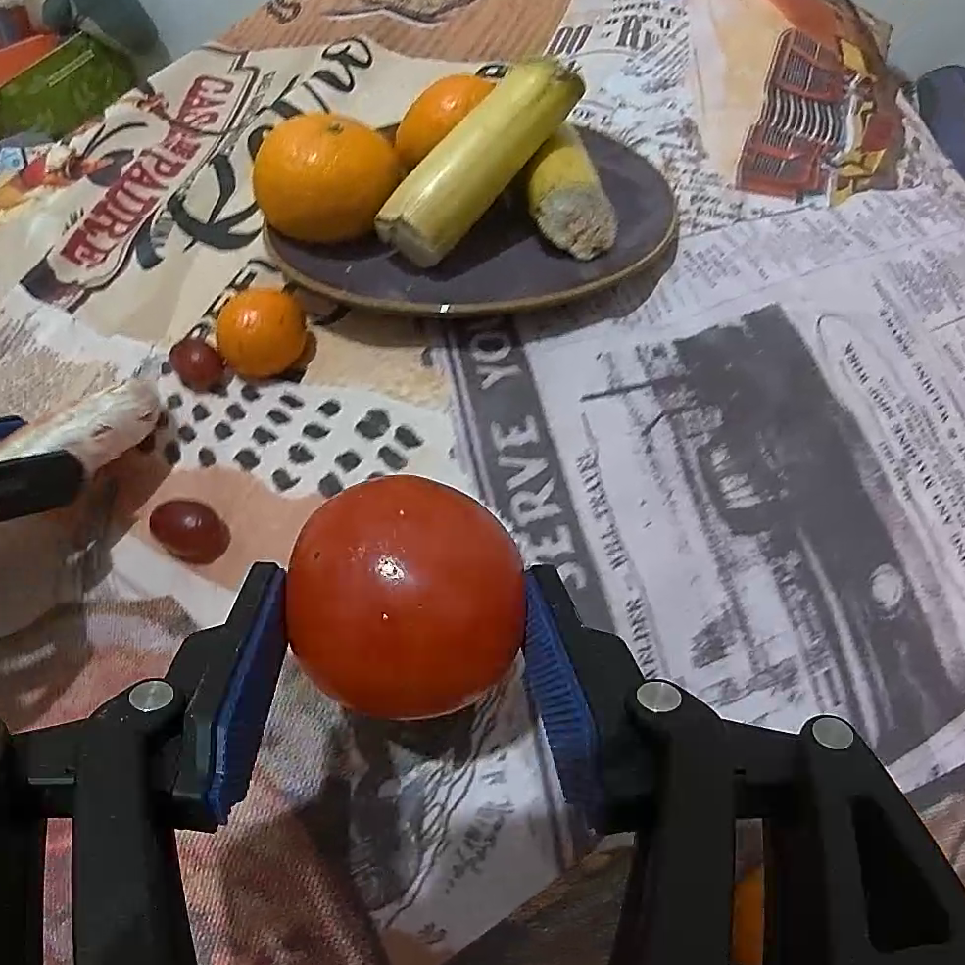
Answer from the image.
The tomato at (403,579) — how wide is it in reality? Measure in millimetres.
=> Maybe 45 millimetres.
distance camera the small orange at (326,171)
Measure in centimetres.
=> I'd say 23.8 centimetres.
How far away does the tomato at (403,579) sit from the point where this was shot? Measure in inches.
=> Somewhere near 4.0 inches.
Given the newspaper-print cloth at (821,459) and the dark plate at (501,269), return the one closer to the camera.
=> The newspaper-print cloth, I think.
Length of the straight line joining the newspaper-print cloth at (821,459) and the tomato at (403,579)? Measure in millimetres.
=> 157 millimetres or so.
